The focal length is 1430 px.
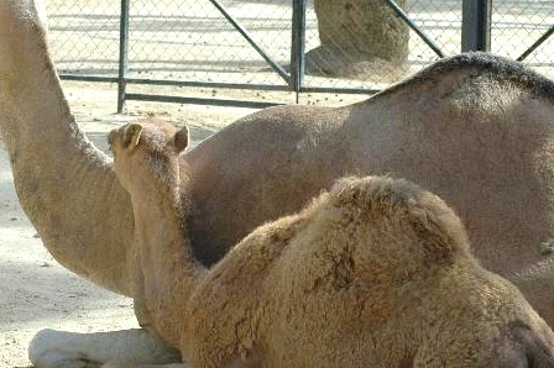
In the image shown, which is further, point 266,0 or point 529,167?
point 266,0

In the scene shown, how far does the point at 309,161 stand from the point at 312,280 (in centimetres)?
84

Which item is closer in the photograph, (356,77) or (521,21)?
(356,77)

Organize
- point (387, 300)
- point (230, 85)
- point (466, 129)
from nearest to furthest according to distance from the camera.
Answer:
point (387, 300), point (466, 129), point (230, 85)

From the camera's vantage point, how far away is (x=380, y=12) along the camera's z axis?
1531 centimetres

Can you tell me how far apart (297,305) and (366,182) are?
474mm

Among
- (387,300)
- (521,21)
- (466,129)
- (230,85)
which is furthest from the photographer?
(521,21)

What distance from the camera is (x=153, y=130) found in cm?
541

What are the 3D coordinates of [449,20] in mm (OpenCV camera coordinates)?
(2305, -2192, 19044)

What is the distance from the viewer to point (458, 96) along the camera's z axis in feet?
18.0

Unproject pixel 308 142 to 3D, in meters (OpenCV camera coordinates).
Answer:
(0.12, -0.16, 5.52)

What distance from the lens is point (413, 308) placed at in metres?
4.56

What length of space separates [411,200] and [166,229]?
1060mm

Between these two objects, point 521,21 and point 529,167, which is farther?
point 521,21

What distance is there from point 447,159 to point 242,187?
79cm

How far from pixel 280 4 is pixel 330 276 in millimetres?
18064

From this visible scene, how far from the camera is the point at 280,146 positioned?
555 centimetres

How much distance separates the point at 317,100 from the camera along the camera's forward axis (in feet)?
46.1

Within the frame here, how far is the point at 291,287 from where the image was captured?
479 cm

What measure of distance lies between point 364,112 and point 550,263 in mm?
953

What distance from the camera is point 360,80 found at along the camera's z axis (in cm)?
1514

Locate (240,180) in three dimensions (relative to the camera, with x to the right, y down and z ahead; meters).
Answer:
(-0.14, -0.01, 5.54)

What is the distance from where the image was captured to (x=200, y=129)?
1254 centimetres
